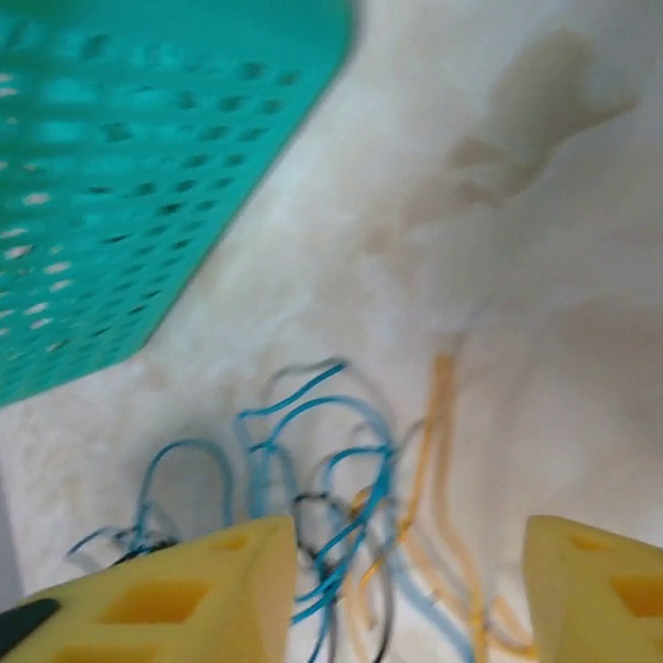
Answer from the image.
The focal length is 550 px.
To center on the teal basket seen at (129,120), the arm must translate left.
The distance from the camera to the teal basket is 11.9 centimetres.
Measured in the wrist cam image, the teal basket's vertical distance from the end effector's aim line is 6.4 centimetres up.
